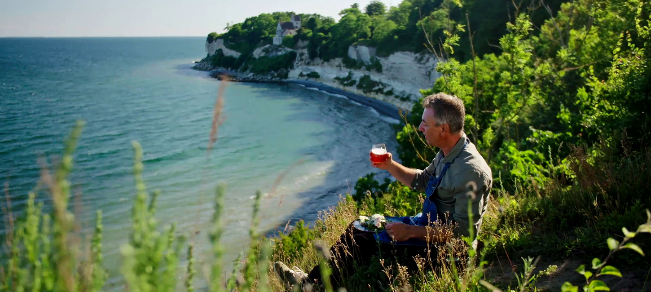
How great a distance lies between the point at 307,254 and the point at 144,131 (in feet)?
118

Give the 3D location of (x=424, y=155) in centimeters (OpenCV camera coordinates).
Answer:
(291, 29, 1311)

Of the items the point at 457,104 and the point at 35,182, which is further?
the point at 35,182

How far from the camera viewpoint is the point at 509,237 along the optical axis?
3709 millimetres

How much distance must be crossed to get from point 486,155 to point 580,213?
21.4 ft

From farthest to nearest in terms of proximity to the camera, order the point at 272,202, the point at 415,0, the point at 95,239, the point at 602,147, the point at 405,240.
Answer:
the point at 415,0
the point at 272,202
the point at 602,147
the point at 405,240
the point at 95,239

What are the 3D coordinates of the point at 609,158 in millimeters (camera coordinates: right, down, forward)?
(2794, 121, 4359)

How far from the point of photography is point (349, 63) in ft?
187

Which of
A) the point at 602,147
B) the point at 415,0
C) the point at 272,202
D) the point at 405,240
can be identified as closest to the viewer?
the point at 405,240

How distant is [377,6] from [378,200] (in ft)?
235

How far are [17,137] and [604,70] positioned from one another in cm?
3685

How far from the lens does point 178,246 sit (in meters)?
1.39

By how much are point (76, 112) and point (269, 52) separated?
123 feet

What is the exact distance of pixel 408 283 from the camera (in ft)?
9.45

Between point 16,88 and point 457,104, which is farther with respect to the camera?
point 16,88

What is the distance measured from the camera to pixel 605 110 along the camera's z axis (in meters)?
5.62

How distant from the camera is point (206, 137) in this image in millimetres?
33250

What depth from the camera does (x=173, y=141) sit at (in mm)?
33344

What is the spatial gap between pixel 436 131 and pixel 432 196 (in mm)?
476

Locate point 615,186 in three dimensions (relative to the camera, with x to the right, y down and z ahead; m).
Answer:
(2.46, 0.34, 3.76)

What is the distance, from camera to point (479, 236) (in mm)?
3746

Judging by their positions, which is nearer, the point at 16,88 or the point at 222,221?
the point at 222,221

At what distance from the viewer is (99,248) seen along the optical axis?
4.50 ft
